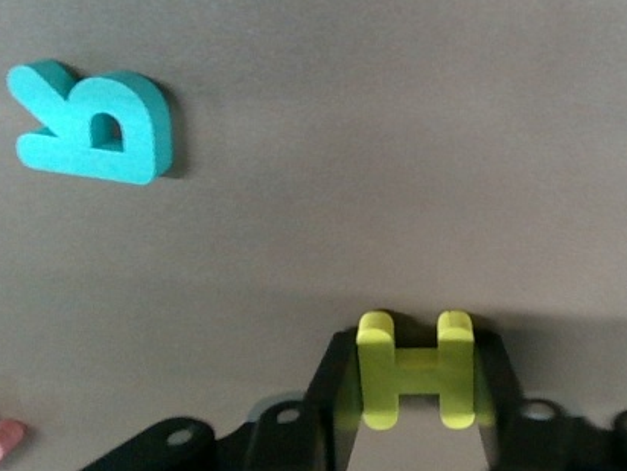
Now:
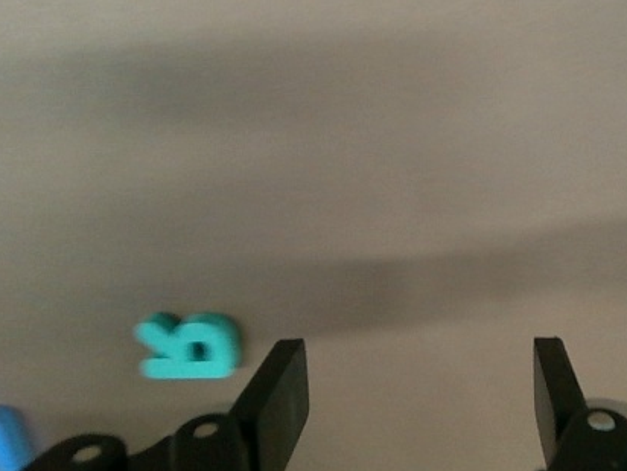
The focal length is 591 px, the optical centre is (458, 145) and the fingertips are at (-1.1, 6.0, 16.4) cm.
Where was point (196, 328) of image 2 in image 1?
[106, 93]
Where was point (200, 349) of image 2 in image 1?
[108, 129]
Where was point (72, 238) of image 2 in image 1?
out of view
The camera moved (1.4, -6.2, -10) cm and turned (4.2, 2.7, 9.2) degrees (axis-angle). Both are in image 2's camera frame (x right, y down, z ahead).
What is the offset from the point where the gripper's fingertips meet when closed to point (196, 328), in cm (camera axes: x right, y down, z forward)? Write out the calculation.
Same point in image 1: (106, 93)
Lens distortion: small
Corrected for the turn = (106, 93) rotated by (-4.2, -2.7, -9.2) degrees = (67, 196)
Shift in y = 196 − 328 = -132 px
Pixels from centre = 196 − 145 = 51 px
Depth = (focal length × move down − pixels from centre × move ahead) ÷ shift = (591 × (-6.2) − 51 × (-10)) ÷ (-132) = (-3664.2 − (-510)) ÷ (-132) = -3154.2 ÷ (-132) = 23.9 cm
Right of the camera = (x − centre x) × depth ÷ focal length = (196 − 458) × 23.9 ÷ 591 = -10.6 cm
Down from the camera = (y − centre y) × depth ÷ focal length = (328 − 145) × 23.9 ÷ 591 = 7.4 cm
Offset = (right, down, depth) − fingertips = (-10.6, 7.4, 23.9) − (-1.1, 6.0, 16.4) = (-9.5, 1.4, 7.5) cm
Would the fingertips close on that exact spot? no
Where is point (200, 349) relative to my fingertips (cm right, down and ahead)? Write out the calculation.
Same point in image 1: (108, 129)
Lens distortion: small
Corrected for the turn = (108, 129) rotated by (-4.2, -2.7, -9.2) degrees = (73, 233)
Shift in x = 73 − 200 = -127 px
Pixels from centre = 73 − 458 = -385 px
Depth = (focal length × move right − pixels from centre × move ahead) ÷ shift = (591 × 1.4 − (-385) × (-10)) ÷ (-127) = (827.4 − 3850) ÷ (-127) = -3022.6 ÷ (-127) = 23.8 cm
Right of the camera = (x − centre x) × depth ÷ focal length = (200 − 458) × 23.8 ÷ 591 = -10.4 cm
Down from the camera = (y − centre y) × depth ÷ focal length = (349 − 145) × 23.8 ÷ 591 = 8.2 cm
Offset = (right, down, depth) − fingertips = (-10.4, 8.2, 23.8) − (-1.1, 6.0, 16.4) = (-9.3, 2.2, 7.4) cm
Would the fingertips close on that exact spot? no
